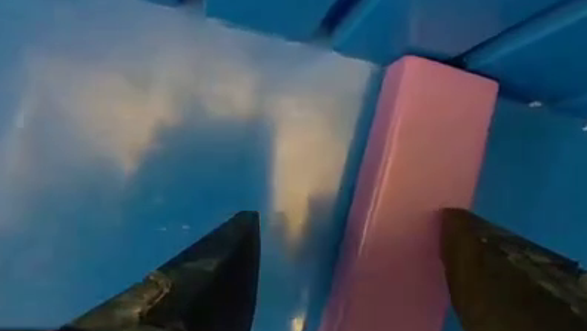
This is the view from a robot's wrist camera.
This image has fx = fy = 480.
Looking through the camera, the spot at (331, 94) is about 12 cm away.
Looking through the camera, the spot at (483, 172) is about 12 cm away.
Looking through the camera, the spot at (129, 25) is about 11 cm away.
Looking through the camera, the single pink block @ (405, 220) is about 10 cm away.
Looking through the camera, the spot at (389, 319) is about 10 cm away.
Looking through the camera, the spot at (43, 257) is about 11 cm away.
